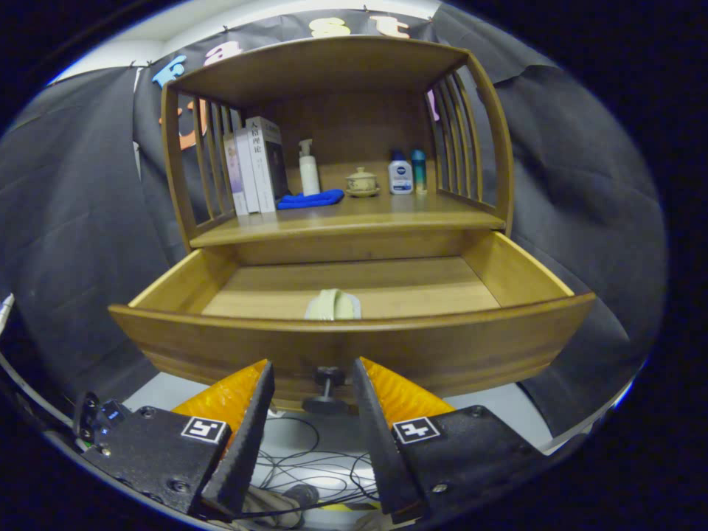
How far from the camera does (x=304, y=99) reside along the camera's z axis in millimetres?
487

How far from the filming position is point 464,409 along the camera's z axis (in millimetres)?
71

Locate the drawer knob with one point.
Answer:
(326,388)

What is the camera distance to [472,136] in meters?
0.338

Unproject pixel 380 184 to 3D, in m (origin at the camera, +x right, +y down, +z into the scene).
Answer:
(0.080, -0.253, 0.617)

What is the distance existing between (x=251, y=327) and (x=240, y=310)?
22.5 centimetres

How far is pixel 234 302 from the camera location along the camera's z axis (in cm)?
35.2

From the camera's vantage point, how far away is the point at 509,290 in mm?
285

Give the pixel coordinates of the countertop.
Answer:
(355, 214)

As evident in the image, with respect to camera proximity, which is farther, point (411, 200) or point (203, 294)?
point (411, 200)

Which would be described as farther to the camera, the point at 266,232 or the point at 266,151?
the point at 266,151

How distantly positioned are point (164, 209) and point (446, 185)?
45.64 inches

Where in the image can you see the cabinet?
(333,73)

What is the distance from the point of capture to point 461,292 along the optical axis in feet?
1.165

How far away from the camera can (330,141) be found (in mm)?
554

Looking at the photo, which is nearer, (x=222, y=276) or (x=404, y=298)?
(x=404, y=298)

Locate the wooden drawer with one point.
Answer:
(348, 296)

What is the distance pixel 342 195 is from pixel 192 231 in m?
0.364

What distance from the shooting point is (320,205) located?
497mm

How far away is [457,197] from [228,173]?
0.525m

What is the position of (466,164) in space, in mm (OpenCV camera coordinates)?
(235, -229, 397)
